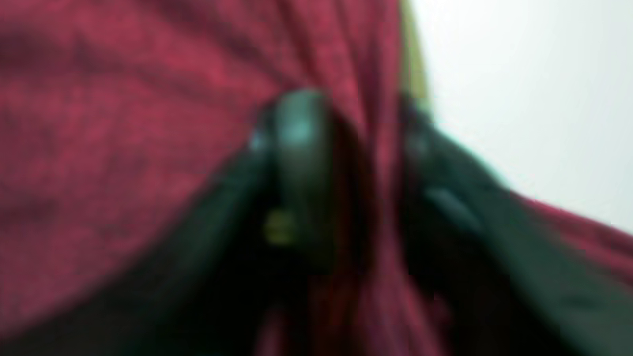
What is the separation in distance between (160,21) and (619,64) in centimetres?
12.3

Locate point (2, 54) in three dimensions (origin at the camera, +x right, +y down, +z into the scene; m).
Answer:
(-0.097, -0.039, 0.143)

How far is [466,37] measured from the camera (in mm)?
105

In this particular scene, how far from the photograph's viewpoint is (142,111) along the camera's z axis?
0.132 meters

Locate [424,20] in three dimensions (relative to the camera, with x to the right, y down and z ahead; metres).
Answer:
(0.028, -0.041, 0.108)

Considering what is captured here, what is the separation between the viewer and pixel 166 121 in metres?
0.130

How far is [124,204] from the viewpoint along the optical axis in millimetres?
134

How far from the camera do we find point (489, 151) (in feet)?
0.342

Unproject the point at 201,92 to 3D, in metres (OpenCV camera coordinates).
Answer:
(-0.032, -0.025, 0.126)

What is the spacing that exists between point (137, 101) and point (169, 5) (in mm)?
30

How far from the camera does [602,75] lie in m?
0.093

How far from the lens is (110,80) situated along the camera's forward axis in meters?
0.135

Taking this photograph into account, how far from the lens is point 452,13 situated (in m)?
0.106

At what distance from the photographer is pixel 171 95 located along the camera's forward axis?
12.9 centimetres
